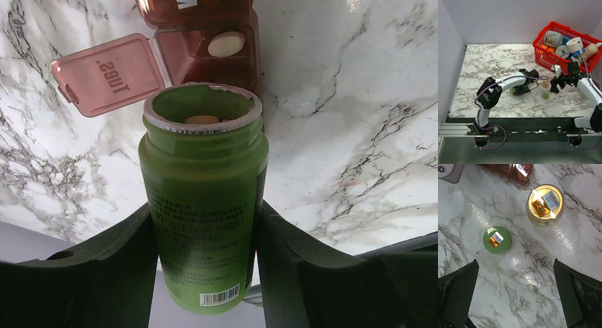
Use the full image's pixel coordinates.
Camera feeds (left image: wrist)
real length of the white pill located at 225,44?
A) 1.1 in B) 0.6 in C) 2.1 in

B

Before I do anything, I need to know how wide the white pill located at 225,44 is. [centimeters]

1.0 cm

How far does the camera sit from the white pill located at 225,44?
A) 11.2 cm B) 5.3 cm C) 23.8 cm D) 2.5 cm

A

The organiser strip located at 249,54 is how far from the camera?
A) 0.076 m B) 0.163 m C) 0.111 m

C

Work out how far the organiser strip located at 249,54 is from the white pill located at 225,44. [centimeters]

1.1 cm

